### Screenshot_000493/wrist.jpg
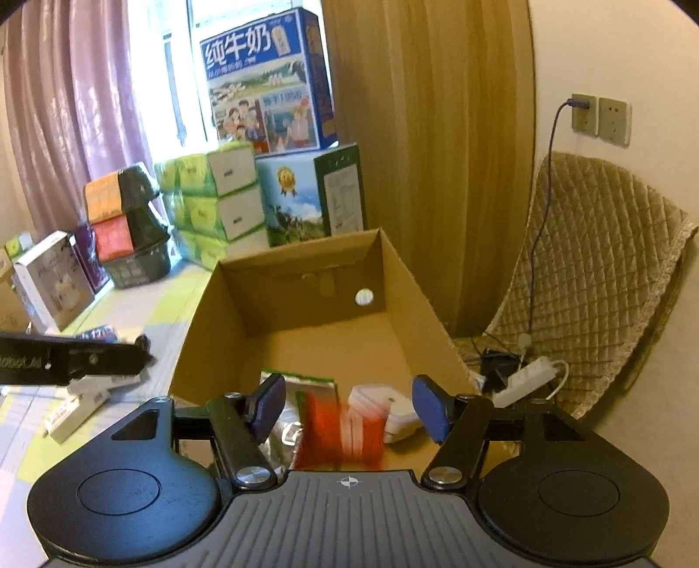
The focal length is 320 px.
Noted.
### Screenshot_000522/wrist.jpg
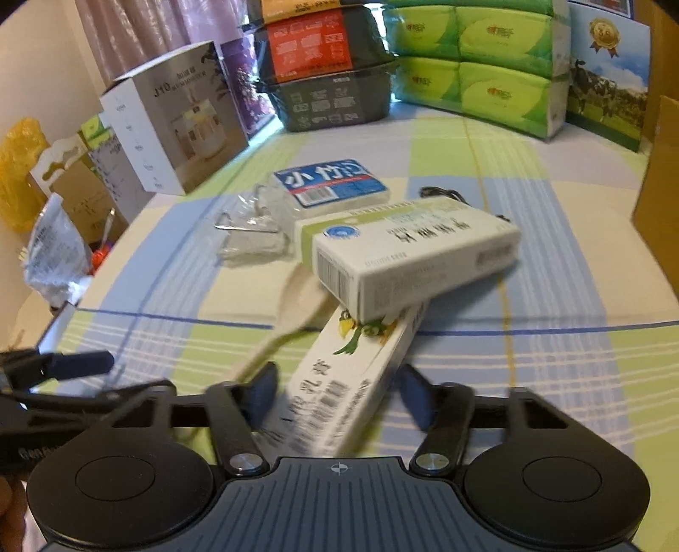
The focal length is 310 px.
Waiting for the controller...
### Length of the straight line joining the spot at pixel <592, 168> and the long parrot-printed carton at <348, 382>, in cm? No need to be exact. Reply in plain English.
I'd say 36 centimeters.

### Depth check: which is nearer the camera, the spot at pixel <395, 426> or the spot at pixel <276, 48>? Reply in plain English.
It looks like the spot at pixel <395, 426> is nearer.

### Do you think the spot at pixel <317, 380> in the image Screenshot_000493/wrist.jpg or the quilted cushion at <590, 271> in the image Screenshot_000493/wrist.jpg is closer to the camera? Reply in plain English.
The spot at pixel <317, 380> in the image Screenshot_000493/wrist.jpg sits closer.

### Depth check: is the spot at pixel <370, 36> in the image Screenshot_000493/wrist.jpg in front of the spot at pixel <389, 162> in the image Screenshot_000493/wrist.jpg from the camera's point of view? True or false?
true

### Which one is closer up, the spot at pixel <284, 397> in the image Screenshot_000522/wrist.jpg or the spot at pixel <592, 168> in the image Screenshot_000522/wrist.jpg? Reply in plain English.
The spot at pixel <284, 397> in the image Screenshot_000522/wrist.jpg is the nearer one.

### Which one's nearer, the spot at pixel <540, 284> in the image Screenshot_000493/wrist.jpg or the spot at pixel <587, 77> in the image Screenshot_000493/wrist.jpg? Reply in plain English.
The spot at pixel <587, 77> in the image Screenshot_000493/wrist.jpg, it seems.

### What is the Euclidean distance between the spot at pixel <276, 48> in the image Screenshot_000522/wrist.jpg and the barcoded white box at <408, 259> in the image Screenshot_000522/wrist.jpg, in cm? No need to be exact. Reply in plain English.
Estimated: 37 centimeters.

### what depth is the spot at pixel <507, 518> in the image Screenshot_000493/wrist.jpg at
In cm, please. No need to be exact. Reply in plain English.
About 4 centimeters from the camera.

